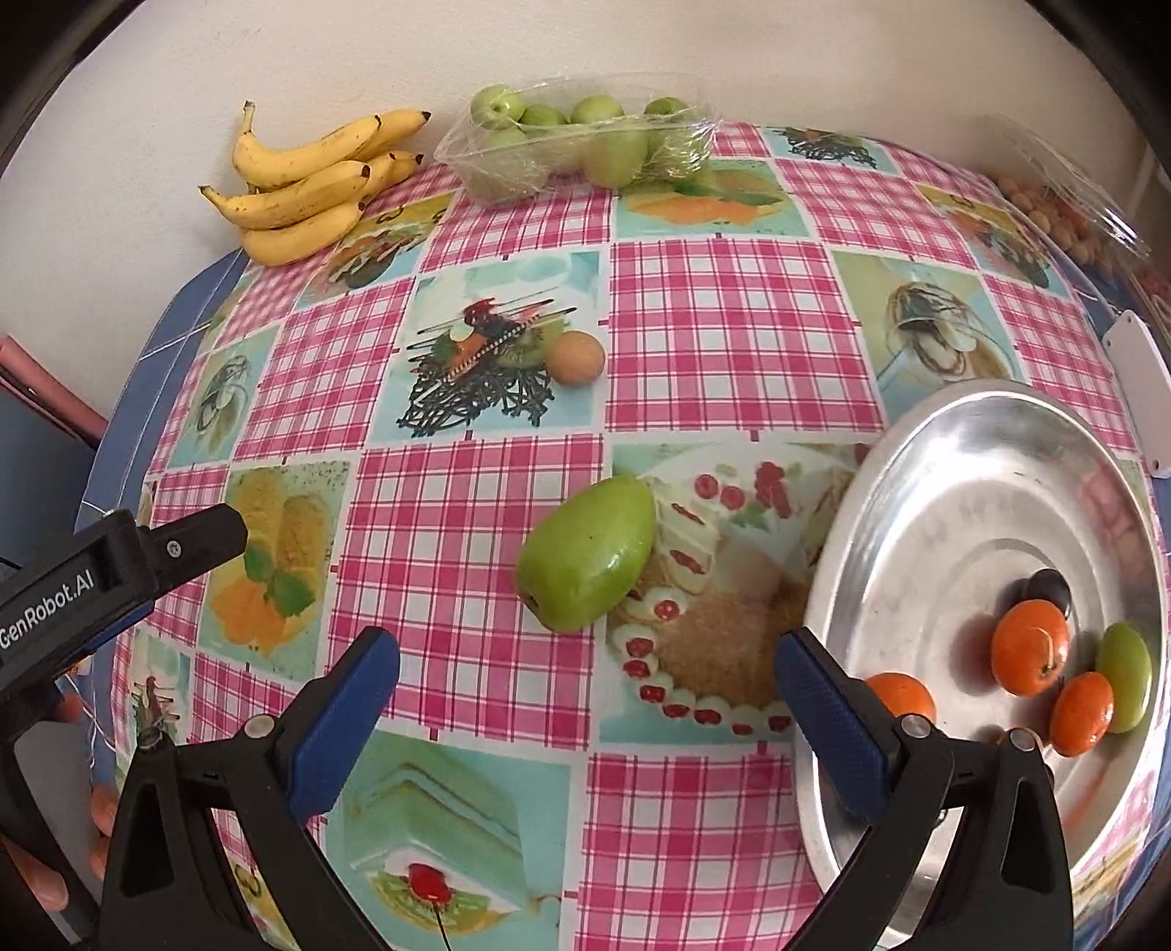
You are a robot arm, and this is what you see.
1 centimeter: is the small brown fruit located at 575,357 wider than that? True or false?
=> True.
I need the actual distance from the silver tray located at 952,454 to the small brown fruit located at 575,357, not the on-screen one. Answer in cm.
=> 16.7 centimeters.
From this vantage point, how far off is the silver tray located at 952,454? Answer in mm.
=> 139 millimeters.
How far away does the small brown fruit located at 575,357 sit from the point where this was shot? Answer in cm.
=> 18.0 centimeters.
